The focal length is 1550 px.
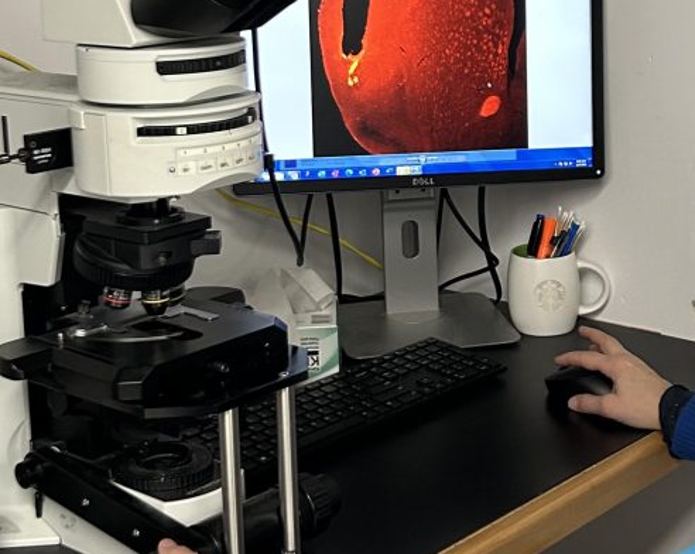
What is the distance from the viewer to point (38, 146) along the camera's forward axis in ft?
4.40

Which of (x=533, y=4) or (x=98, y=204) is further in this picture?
(x=533, y=4)

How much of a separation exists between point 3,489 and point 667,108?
1.02m

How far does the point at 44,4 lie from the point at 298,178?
694 mm

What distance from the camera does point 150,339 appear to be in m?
1.34

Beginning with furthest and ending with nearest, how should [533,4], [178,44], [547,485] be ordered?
[533,4] > [547,485] > [178,44]

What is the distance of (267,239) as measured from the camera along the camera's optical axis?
2182 millimetres

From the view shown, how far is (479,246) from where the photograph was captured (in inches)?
88.4

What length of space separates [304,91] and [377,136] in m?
0.11

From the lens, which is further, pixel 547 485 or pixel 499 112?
pixel 499 112

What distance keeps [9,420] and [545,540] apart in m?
0.53

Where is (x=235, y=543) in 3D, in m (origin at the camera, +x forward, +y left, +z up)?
(1.29, 0.09, -0.22)

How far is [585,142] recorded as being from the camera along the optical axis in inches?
81.2

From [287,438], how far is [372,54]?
2.59 feet

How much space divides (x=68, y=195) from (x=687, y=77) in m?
0.93

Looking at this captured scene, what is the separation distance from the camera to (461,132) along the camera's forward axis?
2.03 m

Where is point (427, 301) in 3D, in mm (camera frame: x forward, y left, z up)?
(2134, -110, -34)

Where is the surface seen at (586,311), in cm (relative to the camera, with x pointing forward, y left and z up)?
(215, -33, -5)

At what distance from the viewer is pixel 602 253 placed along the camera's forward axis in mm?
2134

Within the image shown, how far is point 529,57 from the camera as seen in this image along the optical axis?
2025 millimetres

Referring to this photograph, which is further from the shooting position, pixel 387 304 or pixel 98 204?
pixel 387 304

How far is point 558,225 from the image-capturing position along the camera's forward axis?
210 cm

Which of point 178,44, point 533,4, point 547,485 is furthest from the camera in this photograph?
point 533,4
